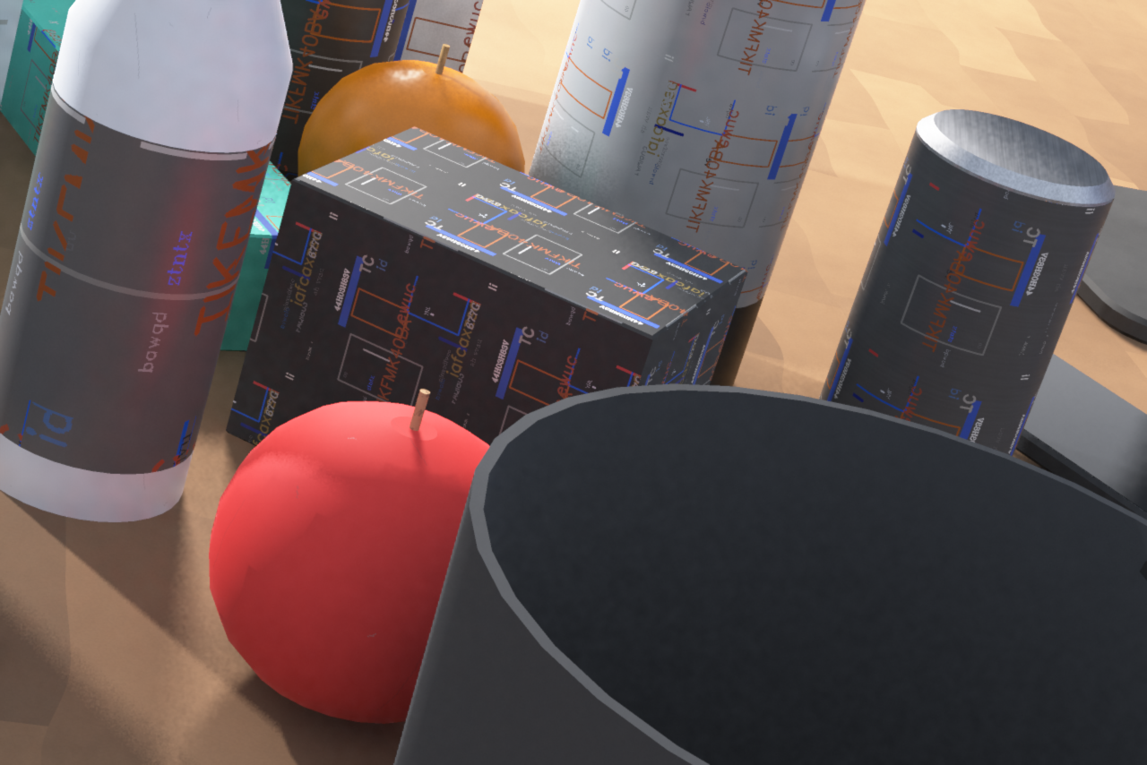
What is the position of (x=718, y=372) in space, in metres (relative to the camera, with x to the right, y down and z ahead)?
(0.048, -0.003, 0.923)

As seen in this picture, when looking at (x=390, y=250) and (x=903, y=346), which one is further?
(x=903, y=346)

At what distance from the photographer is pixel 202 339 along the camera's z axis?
0.74 metres

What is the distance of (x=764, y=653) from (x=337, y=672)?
10.6 cm

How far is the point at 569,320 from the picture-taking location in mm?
761

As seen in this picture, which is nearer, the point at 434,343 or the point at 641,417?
the point at 641,417

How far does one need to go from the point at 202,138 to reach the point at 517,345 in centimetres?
11.5

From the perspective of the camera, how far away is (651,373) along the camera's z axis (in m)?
0.77

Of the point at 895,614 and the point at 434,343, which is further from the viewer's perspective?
the point at 434,343

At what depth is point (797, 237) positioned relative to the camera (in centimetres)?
111.6

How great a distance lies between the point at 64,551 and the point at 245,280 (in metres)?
0.15

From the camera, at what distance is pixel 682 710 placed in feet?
2.25

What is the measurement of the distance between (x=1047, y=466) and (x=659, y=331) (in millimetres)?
257

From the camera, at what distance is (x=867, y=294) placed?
2.915ft

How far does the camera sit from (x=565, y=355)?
76.4 centimetres

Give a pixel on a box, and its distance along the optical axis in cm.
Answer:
(469, 295), 77.1 cm

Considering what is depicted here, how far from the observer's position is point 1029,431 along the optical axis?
0.98 m

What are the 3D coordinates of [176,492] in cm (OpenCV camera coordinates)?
(-10.9, 3.0, 76.3)
